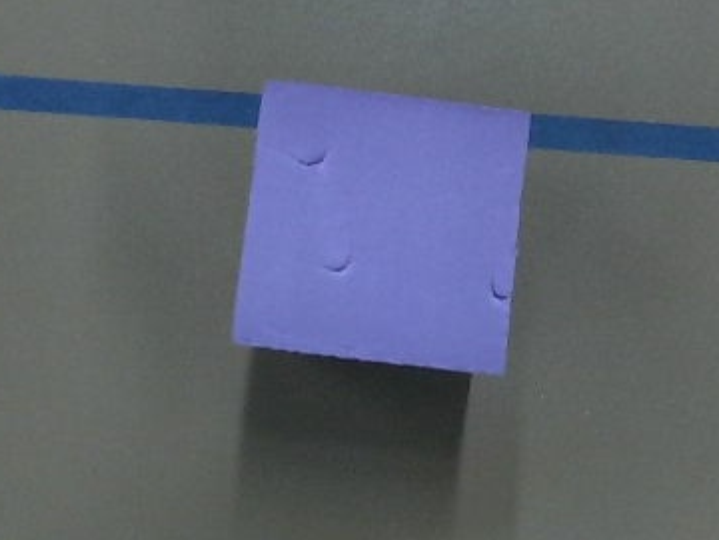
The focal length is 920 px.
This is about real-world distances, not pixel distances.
Query: I'd like to know the distance between the spot at pixel (278, 339) and the spot at pixel (138, 273).
Result: The segment joining the spot at pixel (278, 339) and the spot at pixel (138, 273) has a length of 0.078 m.
Query: Which is closer to where the photo was taken from, the spot at pixel (278, 339) or the spot at pixel (118, 387)?
Result: The spot at pixel (278, 339) and the spot at pixel (118, 387) differ in depth, and the closer of them is the spot at pixel (278, 339).
Query: Next, the distance between the spot at pixel (118, 387) and the spot at pixel (340, 371).
Result: The actual distance between the spot at pixel (118, 387) and the spot at pixel (340, 371) is close to 0.065 m.
Query: The spot at pixel (570, 149) from the spot at pixel (156, 1), distance?
Result: The 3D distance between the spot at pixel (570, 149) and the spot at pixel (156, 1) comes to 0.130 m.
Query: What's the z-distance of the spot at pixel (570, 149) from the camera?
Result: The camera sees the spot at pixel (570, 149) at a depth of 0.272 m.
Query: Quick one: depth of the spot at pixel (156, 1)?
Result: The spot at pixel (156, 1) is at a depth of 0.276 m.
Query: Is the spot at pixel (244, 337) nearer the camera than the spot at pixel (340, 371) is? Write 1 for yes and 0 for no.
Result: 1
